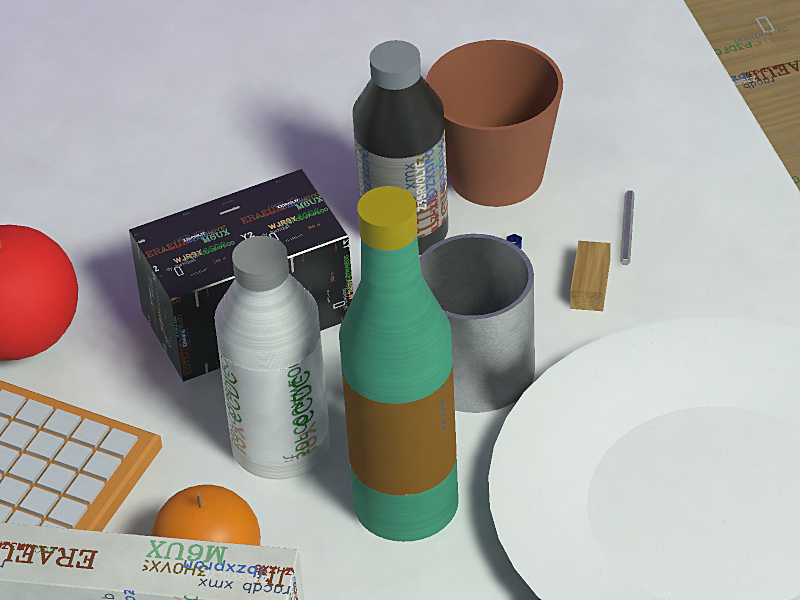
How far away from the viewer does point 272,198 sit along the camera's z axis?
1607mm

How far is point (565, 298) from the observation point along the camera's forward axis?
1.636 meters

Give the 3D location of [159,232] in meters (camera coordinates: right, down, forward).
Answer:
(-0.143, -0.040, 1.591)

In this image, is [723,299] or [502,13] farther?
[502,13]

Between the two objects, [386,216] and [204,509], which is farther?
[204,509]

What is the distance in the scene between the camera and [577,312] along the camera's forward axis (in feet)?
5.340

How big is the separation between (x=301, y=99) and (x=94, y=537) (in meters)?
0.468

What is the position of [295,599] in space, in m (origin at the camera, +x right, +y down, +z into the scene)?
(-0.054, 0.155, 1.388)

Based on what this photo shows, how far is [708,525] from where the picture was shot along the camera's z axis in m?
1.501

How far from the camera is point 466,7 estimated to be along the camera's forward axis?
1.837 metres

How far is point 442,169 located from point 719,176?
0.190 m

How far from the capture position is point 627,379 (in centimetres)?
156.9

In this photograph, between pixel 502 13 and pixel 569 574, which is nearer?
pixel 569 574

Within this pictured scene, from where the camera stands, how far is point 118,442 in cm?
154.7

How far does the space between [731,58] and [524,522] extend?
171.6 centimetres

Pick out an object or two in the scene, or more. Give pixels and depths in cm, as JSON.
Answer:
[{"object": "bottle", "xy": [398, 380], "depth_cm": 141.3}]

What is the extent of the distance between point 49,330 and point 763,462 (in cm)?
42.5

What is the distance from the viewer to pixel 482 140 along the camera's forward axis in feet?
5.388
